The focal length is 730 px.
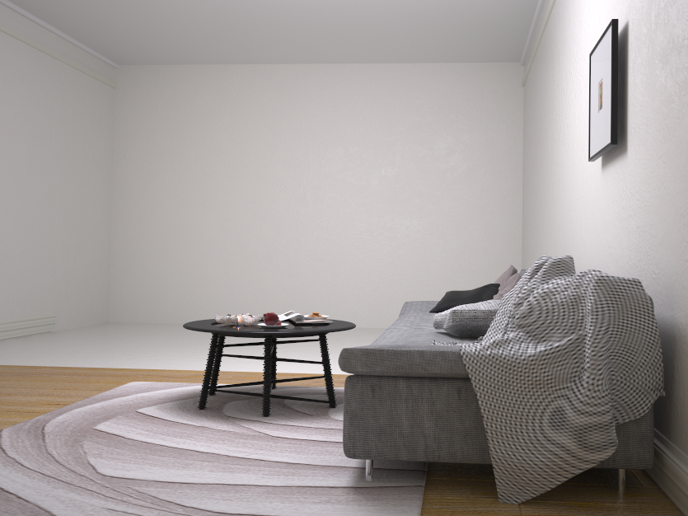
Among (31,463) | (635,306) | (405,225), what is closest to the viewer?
(635,306)

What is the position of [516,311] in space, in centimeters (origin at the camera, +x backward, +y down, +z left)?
(-268, 20, -64)

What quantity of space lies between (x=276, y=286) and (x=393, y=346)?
6.54m

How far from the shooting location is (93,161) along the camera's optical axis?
8866 mm

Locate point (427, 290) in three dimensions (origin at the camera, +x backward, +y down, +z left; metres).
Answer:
(-8.72, 0.39, -1.00)

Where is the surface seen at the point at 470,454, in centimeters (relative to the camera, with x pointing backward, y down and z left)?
(-251, 68, -44)

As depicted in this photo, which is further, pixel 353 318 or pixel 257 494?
pixel 353 318

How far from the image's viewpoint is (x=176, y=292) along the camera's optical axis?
30.2 ft

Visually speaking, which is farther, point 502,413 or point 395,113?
point 395,113

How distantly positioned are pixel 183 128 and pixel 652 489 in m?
7.74

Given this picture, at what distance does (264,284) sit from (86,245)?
210 cm

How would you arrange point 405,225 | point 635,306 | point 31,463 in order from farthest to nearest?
1. point 405,225
2. point 31,463
3. point 635,306

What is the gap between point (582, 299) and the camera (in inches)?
97.5

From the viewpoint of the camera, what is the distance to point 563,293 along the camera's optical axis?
8.34 ft

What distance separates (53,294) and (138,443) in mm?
5389

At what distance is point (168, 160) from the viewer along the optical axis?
363 inches

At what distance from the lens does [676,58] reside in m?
2.46

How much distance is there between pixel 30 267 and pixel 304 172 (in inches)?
126

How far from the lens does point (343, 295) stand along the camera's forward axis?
8.89m

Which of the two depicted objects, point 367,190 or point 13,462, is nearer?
point 13,462

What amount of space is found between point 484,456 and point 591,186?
212 cm

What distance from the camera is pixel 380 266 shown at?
8.82 m

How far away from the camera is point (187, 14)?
730 cm
